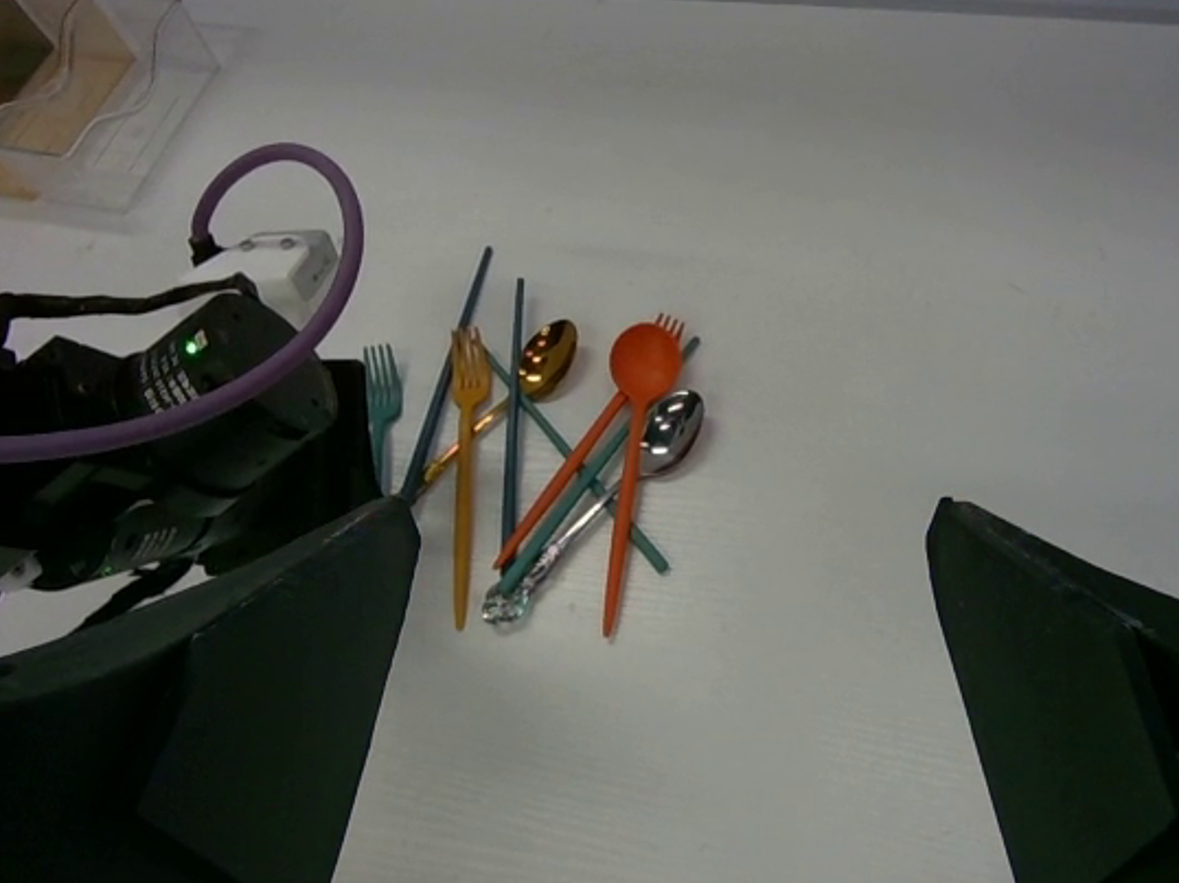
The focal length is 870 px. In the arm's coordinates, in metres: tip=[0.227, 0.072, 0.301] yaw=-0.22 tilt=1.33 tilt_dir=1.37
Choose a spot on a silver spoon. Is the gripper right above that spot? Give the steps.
Silver spoon: at (676, 421)
Where the gripper would land: (729, 728)
Error right in the picture ≈ -0.024 m
Error up in the picture ≈ 0.156 m
Picture right, in the arm's axes = (cos(yaw), sin(yaw)) = (cos(-0.22), sin(-0.22)) = (0.976, -0.218)
Picture up, in the arm's axes = (-sin(yaw), cos(yaw)) = (0.218, 0.976)
Move = error right × picture right + error up × picture up = -0.024 × (0.976, -0.218) + 0.156 × (0.218, 0.976) = (0.011, 0.157) m
Target = tip + move = (0.227, 0.072) + (0.011, 0.157) = (0.238, 0.229) m
Length of the move = √(0.011² + 0.157²) = 0.157 m
Lined up (within 0.02 m)? 0.157 ≥ 0.02, so no
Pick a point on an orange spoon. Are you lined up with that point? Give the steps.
Orange spoon: at (645, 358)
Where the gripper would land: (729, 728)
Error right in the picture ≈ -0.041 m
Error up in the picture ≈ 0.199 m
Picture right, in the arm's axes = (cos(yaw), sin(yaw)) = (cos(-0.22), sin(-0.22)) = (0.976, -0.218)
Picture up, in the arm's axes = (-sin(yaw), cos(yaw)) = (0.218, 0.976)
Move = error right × picture right + error up × picture up = -0.041 × (0.976, -0.218) + 0.199 × (0.218, 0.976) = (0.003, 0.203) m
Target = tip + move = (0.227, 0.072) + (0.003, 0.203) = (0.230, 0.275) m
Length of the move = √(0.003² + 0.203²) = 0.203 m
Lined up (within 0.02 m)? 0.203 ≥ 0.02, so no
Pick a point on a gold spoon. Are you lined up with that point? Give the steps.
Gold spoon: at (548, 356)
Where the gripper would land: (729, 728)
Error right in the picture ≈ -0.096 m
Error up in the picture ≈ 0.202 m
Picture right, in the arm's axes = (cos(yaw), sin(yaw)) = (cos(-0.22), sin(-0.22)) = (0.976, -0.218)
Picture up, in the arm's axes = (-sin(yaw), cos(yaw)) = (0.218, 0.976)
Move = error right × picture right + error up × picture up = -0.096 × (0.976, -0.218) + 0.202 × (0.218, 0.976) = (-0.050, 0.218) m
Target = tip + move = (0.227, 0.072) + (-0.050, 0.218) = (0.177, 0.290) m
Length of the move = √((-0.050)² + 0.218²) = 0.224 m
Lined up (within 0.02 m)? 0.224 ≥ 0.02, so no
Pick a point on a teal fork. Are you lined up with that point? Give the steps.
Teal fork: at (382, 373)
Where the gripper would land: (729, 728)
Error right in the picture ≈ -0.206 m
Error up in the picture ≈ 0.208 m
Picture right, in the arm's axes = (cos(yaw), sin(yaw)) = (cos(-0.22), sin(-0.22)) = (0.976, -0.218)
Picture up, in the arm's axes = (-sin(yaw), cos(yaw)) = (0.218, 0.976)
Move = error right × picture right + error up × picture up = -0.206 × (0.976, -0.218) + 0.208 × (0.218, 0.976) = (-0.156, 0.248) m
Target = tip + move = (0.227, 0.072) + (-0.156, 0.248) = (0.071, 0.320) m
Length of the move = √((-0.156)² + 0.248²) = 0.293 m
Lined up (within 0.02 m)? 0.293 ≥ 0.02, so no
